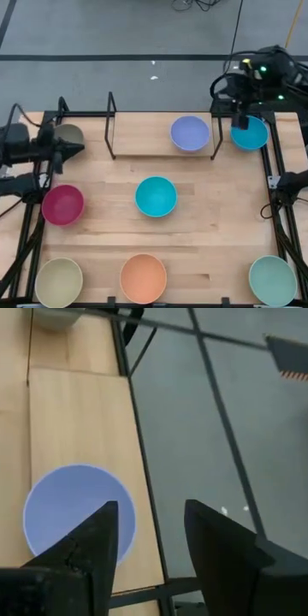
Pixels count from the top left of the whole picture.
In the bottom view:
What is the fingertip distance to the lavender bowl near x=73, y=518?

roughly 32.8 cm

